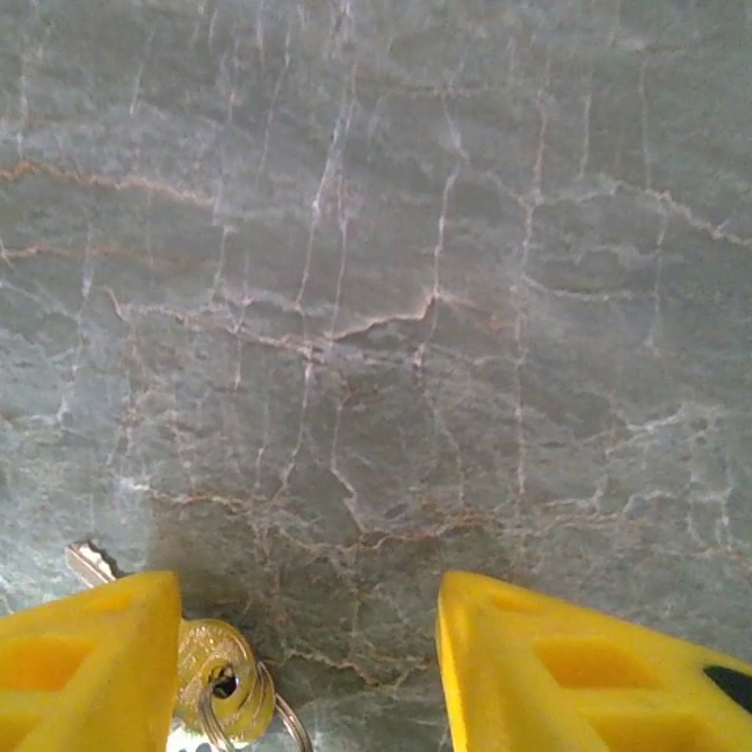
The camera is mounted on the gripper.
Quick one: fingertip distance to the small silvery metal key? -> About 2.6 centimeters
